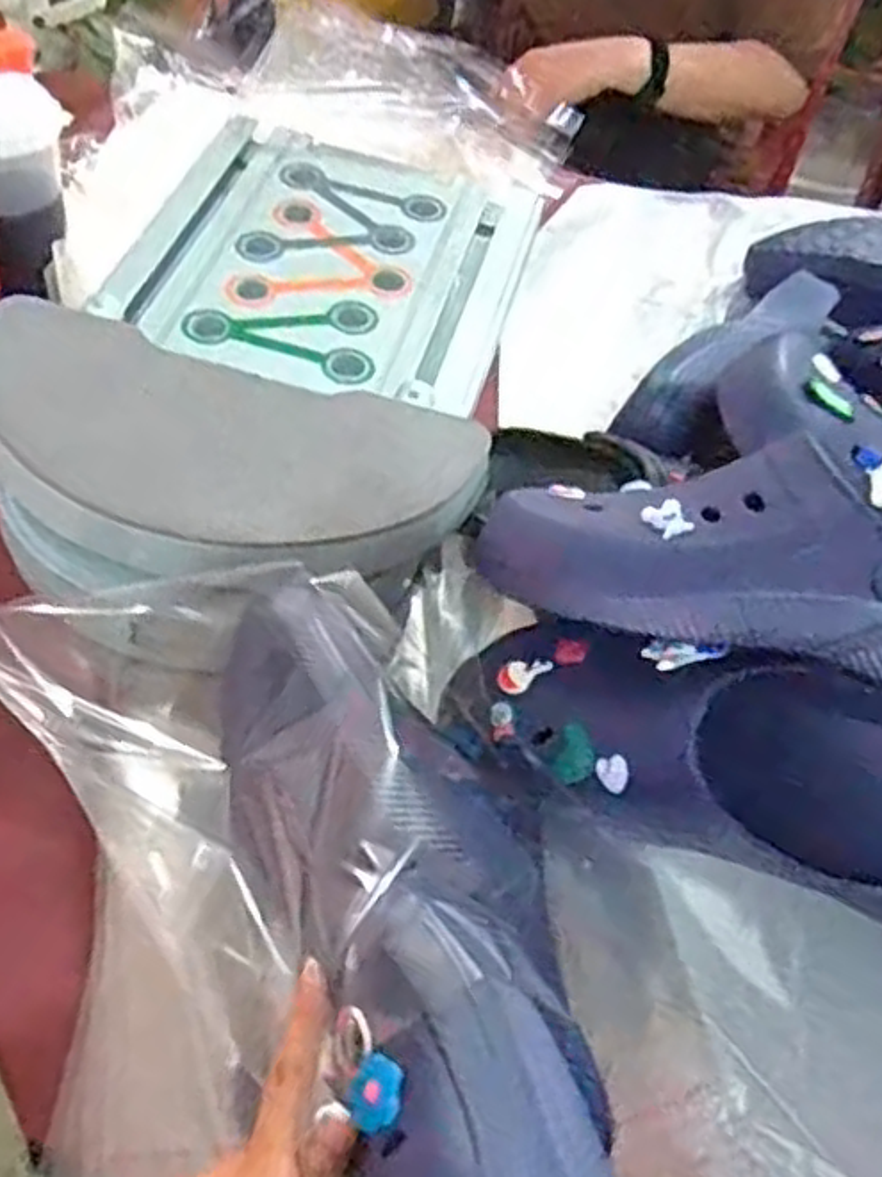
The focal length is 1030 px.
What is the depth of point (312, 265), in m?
0.804
